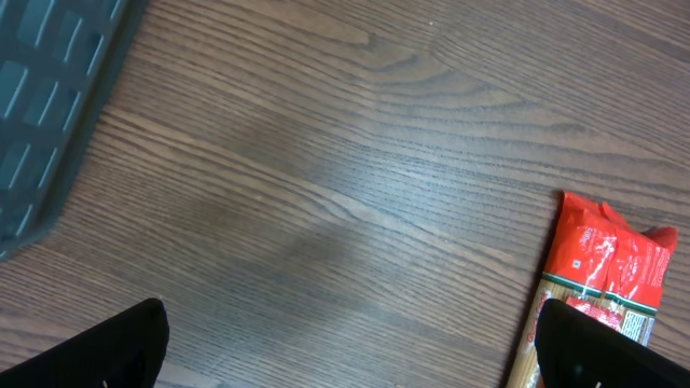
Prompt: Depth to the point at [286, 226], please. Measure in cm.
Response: 26.2 cm from the camera.

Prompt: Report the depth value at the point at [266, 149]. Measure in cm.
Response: Roughly 26.1 cm.

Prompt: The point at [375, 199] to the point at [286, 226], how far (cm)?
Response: 7.0 cm

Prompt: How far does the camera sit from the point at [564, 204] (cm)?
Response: Roughly 26.9 cm.

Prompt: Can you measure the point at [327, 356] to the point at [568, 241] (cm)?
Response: That's roughly 19.9 cm.

